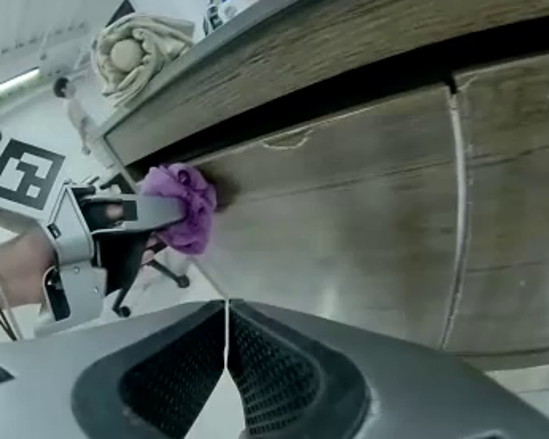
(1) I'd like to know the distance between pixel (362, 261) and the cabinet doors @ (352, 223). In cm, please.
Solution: Approximately 5.9 cm.
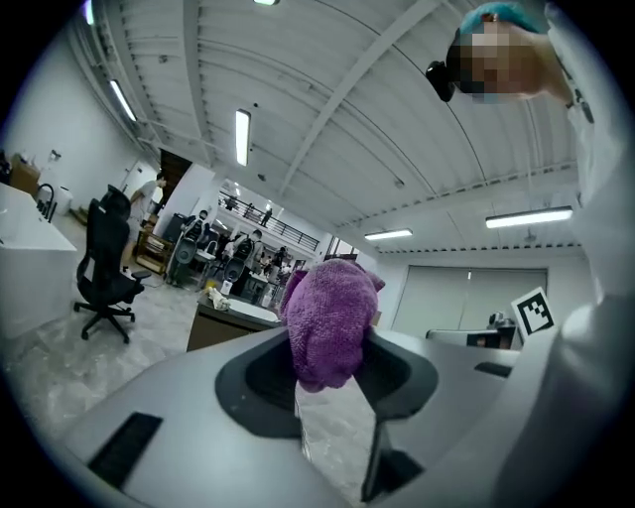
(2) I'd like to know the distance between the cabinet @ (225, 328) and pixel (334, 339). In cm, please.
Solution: Approximately 113.2 cm.
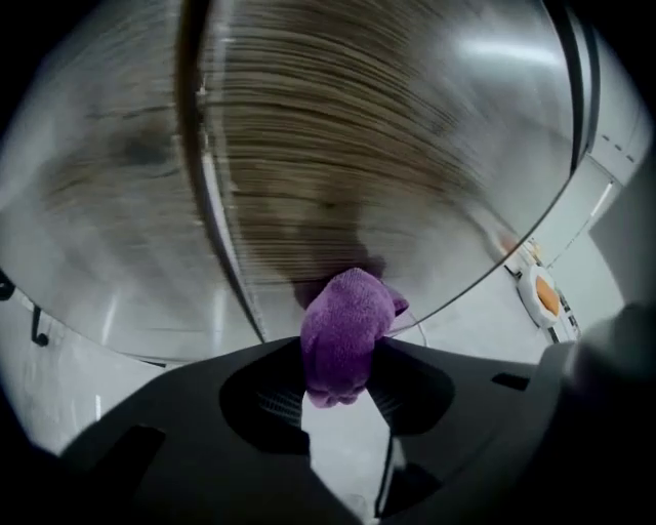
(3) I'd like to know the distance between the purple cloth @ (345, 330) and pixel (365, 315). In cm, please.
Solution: Approximately 1.3 cm.
